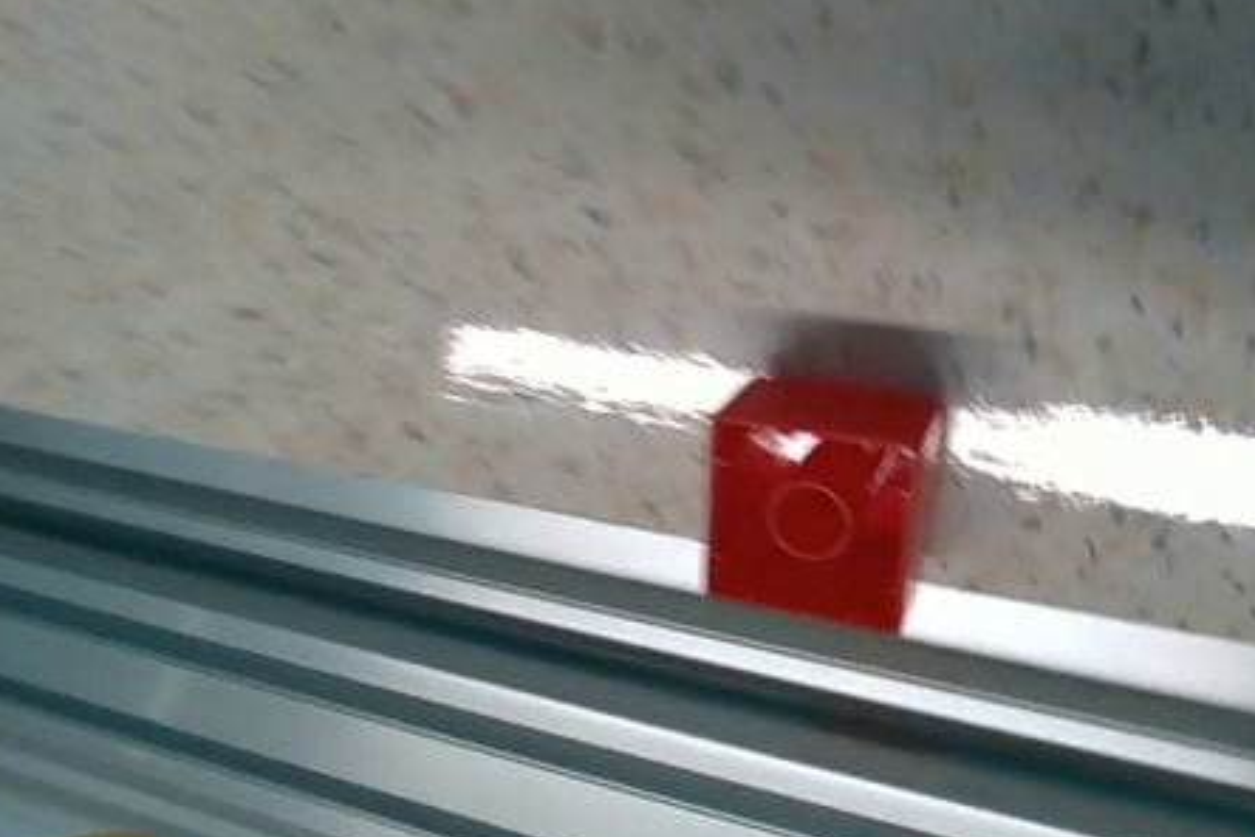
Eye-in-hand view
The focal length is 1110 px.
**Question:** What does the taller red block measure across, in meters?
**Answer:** 0.033

